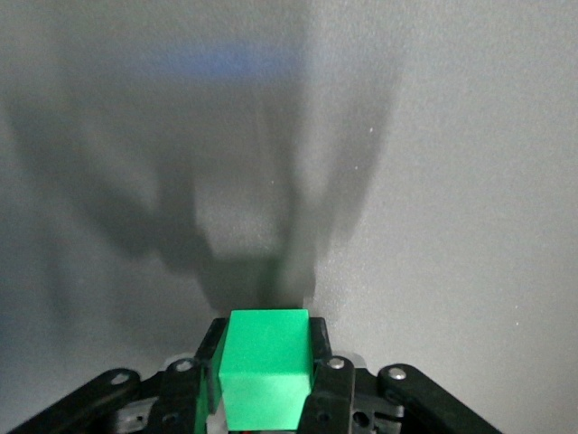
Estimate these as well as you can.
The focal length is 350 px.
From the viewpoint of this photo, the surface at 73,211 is 144 mm away.
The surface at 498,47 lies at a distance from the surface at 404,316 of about 125 mm.
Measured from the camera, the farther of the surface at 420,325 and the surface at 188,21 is the surface at 420,325.
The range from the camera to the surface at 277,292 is 168 mm.
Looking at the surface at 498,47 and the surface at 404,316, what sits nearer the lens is the surface at 498,47.
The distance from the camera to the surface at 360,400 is 106 mm.
